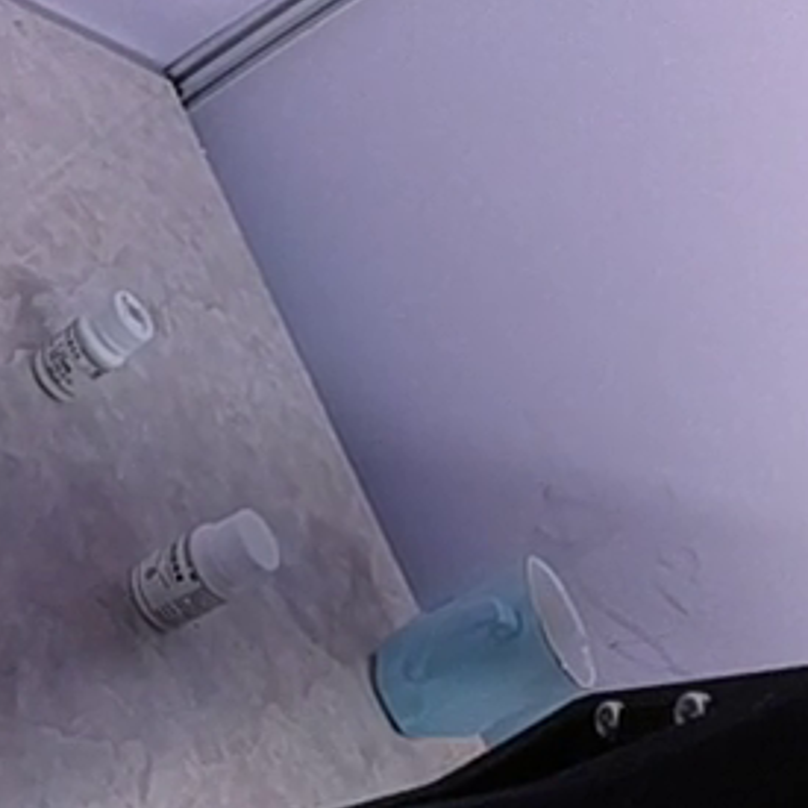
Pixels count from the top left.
Question: Quick check: width of the small white bottle at (221, 559) in millimeters?
Answer: 31 millimeters.

Question: Check the length of the small white bottle at (221, 559). [millimeters]
Answer: 66 millimeters.

Question: For this photo, is the small white bottle at (221, 559) or the pale blue mug at (483, 665) closer to the camera?
Answer: The small white bottle.

Question: The small white bottle at (221, 559) from the pale blue mug at (483, 665), distance in millimeters?
Answer: 196 millimeters.

